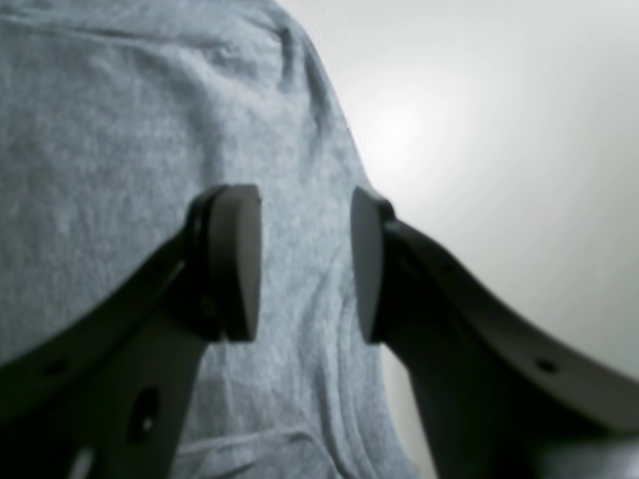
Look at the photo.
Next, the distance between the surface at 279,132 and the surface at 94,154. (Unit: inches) 4.3 in
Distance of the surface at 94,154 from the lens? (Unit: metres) 0.198 m
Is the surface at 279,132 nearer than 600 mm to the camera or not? yep
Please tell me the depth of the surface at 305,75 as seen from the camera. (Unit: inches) 9.8 in
